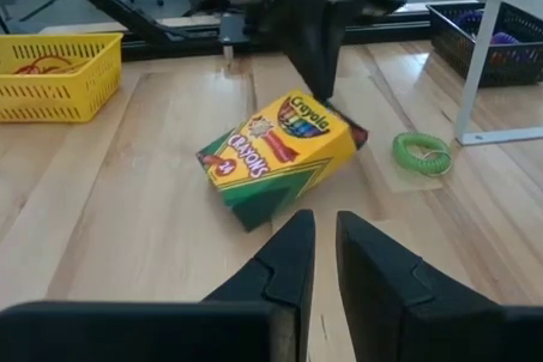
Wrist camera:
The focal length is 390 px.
### Is the box at 295,142 sitting within 1 centimeter of the gripper's centerline? Yes or no?
No

### Moving 7 centimeters along the pointing direction, do the gripper's fingertips undershoot the box at 295,142? Yes or no?
Yes

